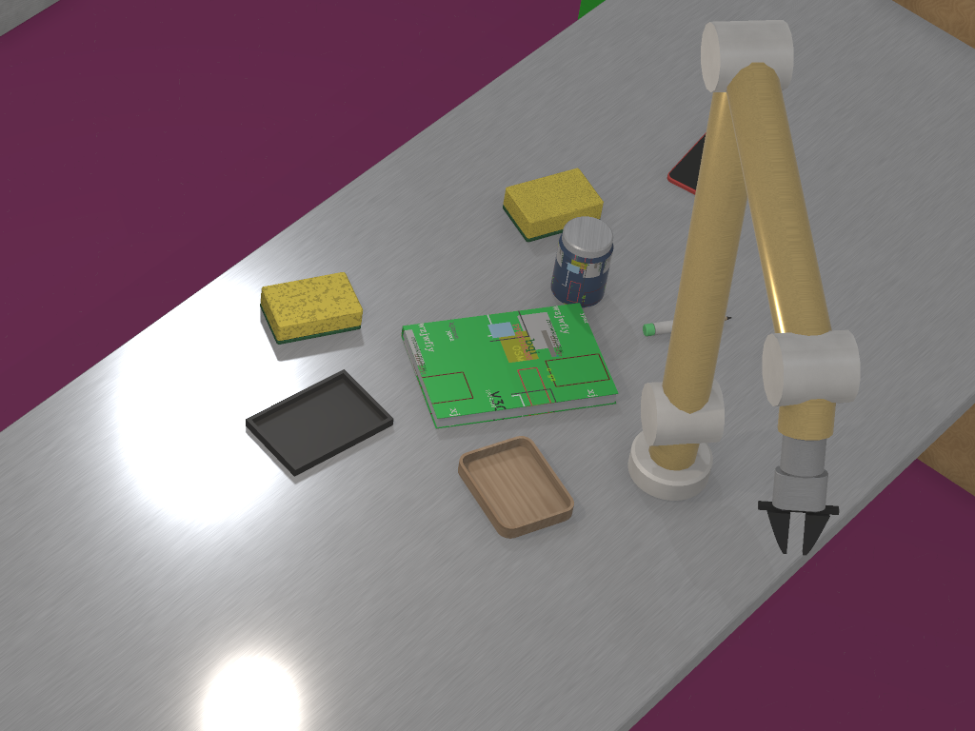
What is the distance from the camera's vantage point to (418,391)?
3.871m

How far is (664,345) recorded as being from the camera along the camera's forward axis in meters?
3.977

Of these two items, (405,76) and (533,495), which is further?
(405,76)

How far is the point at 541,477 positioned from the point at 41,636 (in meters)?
0.650

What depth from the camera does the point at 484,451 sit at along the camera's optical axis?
3796 millimetres

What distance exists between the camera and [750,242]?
4130 millimetres

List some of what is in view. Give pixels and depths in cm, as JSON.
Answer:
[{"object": "sponge", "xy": [550, 204], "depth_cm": 407.9}]

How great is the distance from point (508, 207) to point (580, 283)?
0.624 ft

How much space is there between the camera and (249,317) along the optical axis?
3.925m

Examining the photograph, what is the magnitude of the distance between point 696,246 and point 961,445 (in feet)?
4.807

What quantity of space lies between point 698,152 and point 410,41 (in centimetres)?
142.3

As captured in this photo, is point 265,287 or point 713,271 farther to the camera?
point 265,287

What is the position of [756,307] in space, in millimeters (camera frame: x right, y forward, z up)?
(350, 4045, 75)

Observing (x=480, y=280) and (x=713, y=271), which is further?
(x=480, y=280)

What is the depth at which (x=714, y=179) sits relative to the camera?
11.473ft

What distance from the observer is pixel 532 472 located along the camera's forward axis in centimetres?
379.6

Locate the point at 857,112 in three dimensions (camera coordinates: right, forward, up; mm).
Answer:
(516, 4337, 352)

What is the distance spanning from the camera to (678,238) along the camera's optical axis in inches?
162.14
